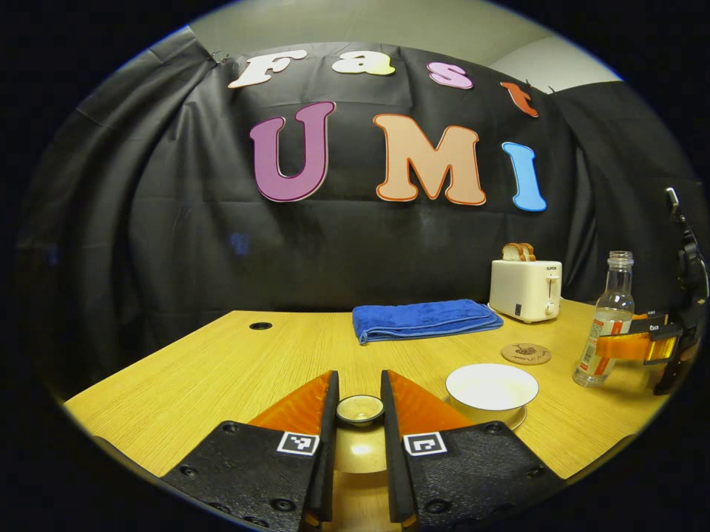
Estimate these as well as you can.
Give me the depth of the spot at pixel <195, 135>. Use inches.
20.2
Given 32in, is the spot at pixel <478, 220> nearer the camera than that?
yes
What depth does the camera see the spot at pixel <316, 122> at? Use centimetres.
47.8
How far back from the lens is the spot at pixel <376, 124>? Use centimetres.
57.1
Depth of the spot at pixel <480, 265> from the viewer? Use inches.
24.5
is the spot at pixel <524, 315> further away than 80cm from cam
no
